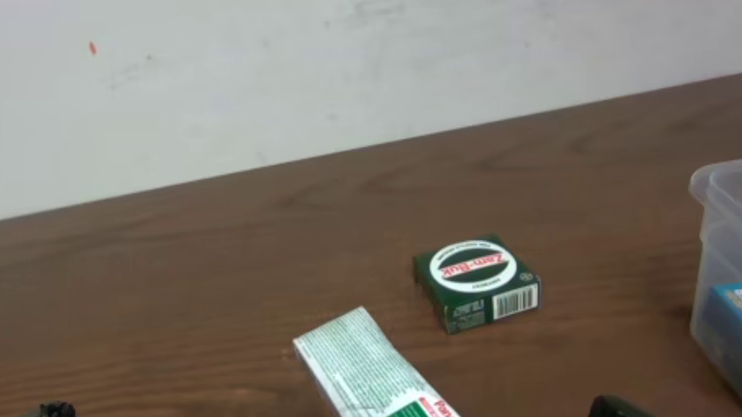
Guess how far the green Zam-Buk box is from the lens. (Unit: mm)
335 mm.

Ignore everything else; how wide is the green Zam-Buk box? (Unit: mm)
65 mm.

